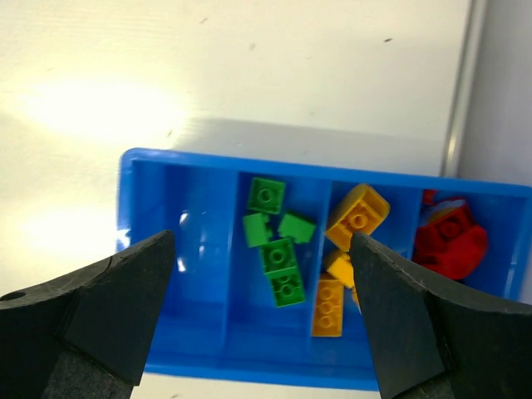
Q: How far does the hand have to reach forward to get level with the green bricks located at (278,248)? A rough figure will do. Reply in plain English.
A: The gripper's remaining advance to be level with the green bricks located at (278,248) is 3 inches.
